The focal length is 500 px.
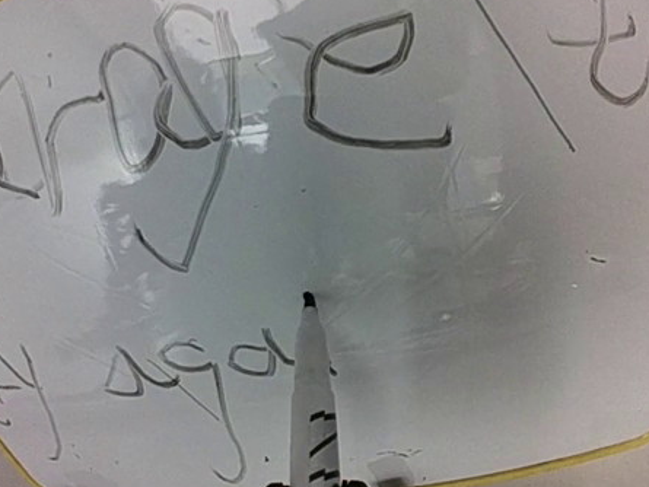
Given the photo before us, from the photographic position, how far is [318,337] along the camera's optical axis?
12.9cm

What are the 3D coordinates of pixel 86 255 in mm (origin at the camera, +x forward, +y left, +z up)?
(142, 72, -4)

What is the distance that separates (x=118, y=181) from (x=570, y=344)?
14.6 cm

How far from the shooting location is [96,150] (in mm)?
126

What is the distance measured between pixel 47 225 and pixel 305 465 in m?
0.105

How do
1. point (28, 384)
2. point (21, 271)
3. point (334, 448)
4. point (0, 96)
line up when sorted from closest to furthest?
point (334, 448) < point (0, 96) < point (21, 271) < point (28, 384)

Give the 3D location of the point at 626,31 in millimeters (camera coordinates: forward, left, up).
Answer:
(103, -76, 53)

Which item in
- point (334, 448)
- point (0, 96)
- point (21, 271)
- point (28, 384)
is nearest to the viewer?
point (334, 448)

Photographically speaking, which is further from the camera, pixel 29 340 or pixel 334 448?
pixel 29 340

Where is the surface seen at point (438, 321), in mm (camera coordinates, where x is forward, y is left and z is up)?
(145, -34, -23)

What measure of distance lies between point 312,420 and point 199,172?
0.069 m

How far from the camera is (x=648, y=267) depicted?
0.132 metres

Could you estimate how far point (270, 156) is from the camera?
0.410 ft

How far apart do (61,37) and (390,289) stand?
0.114m

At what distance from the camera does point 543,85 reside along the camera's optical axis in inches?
4.40

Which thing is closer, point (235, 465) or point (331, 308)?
point (331, 308)

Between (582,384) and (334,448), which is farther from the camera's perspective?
(582,384)

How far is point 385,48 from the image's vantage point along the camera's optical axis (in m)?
0.111

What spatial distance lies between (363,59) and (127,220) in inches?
3.08

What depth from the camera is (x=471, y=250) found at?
0.133 meters

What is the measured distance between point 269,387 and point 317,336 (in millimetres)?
43

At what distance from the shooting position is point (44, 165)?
129 mm

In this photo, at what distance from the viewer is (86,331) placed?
155mm
